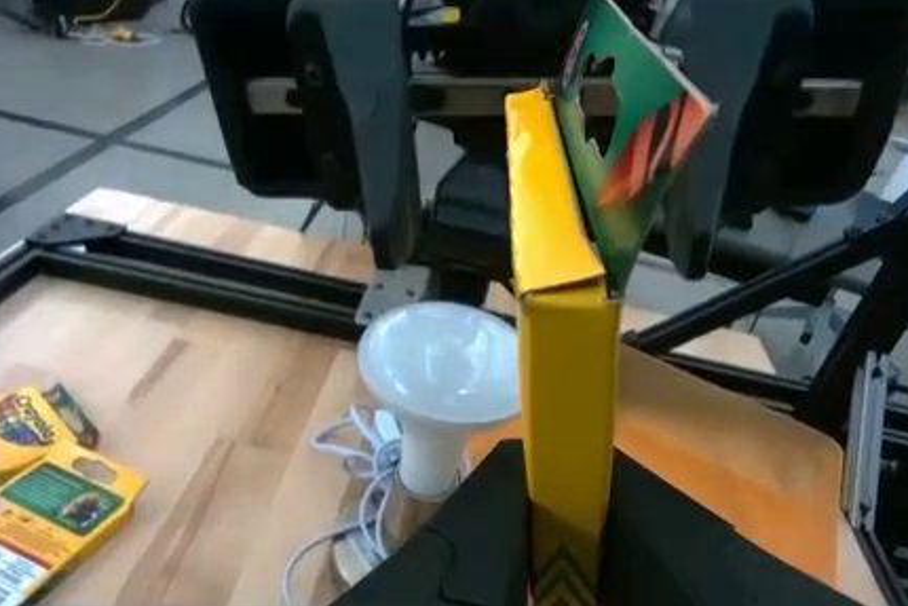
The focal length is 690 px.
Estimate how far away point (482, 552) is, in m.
0.07
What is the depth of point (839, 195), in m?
0.20
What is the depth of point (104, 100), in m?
3.00
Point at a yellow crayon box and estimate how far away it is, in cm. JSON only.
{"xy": [26, 535], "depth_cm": 38.1}
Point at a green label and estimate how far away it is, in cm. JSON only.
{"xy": [53, 493], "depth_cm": 40.8}
